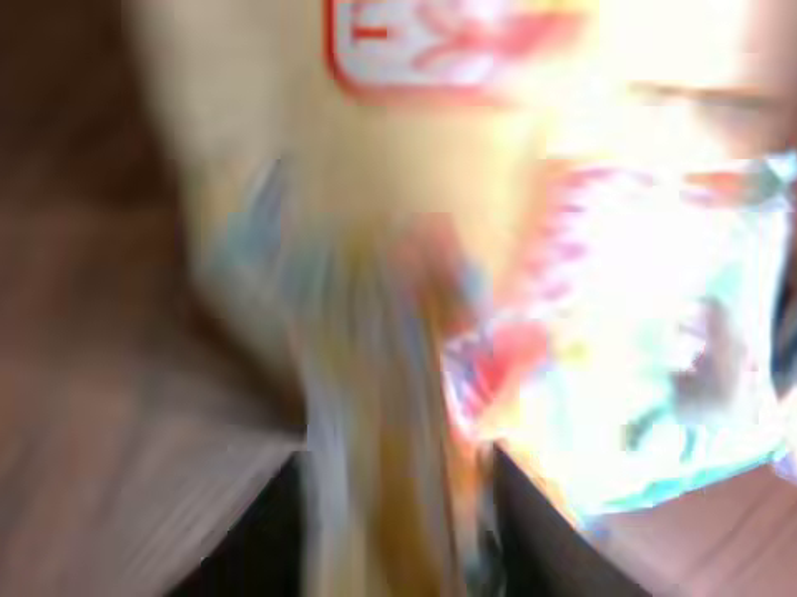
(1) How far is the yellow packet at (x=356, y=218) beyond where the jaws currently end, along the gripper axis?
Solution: 3.8 in
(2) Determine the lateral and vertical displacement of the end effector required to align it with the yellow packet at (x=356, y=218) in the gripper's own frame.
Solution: left: 0.4 in and up: 0.9 in
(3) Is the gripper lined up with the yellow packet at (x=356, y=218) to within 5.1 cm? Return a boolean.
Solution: true
